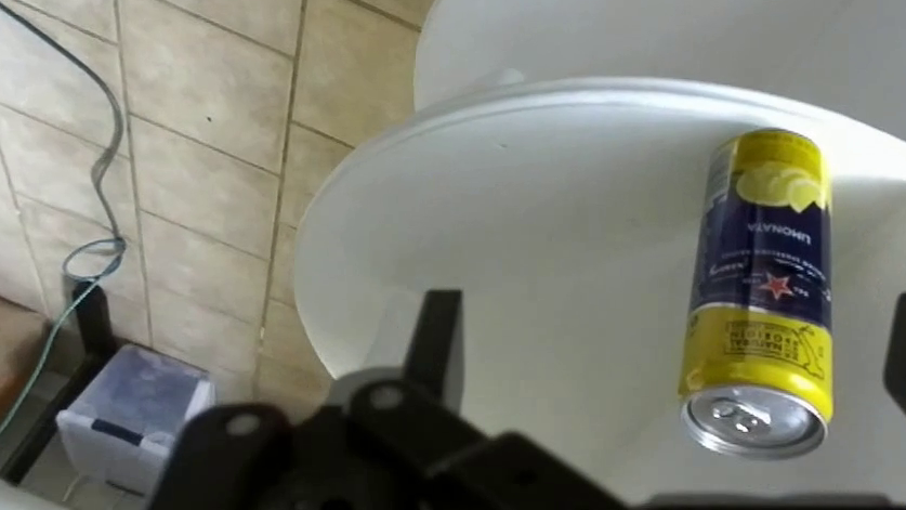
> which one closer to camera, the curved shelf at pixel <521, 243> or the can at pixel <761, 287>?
can
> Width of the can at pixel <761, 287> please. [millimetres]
54
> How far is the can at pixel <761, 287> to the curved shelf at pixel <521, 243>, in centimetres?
20.2
